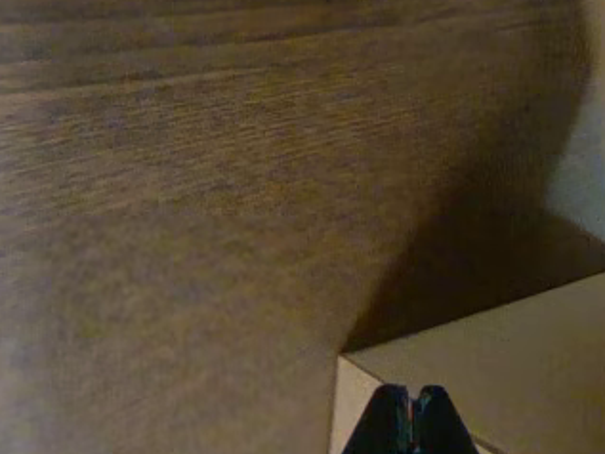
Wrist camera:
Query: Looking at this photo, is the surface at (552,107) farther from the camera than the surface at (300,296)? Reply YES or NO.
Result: YES.
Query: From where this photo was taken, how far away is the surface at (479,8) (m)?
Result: Roughly 0.183m.
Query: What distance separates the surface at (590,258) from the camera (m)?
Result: Roughly 0.263m.
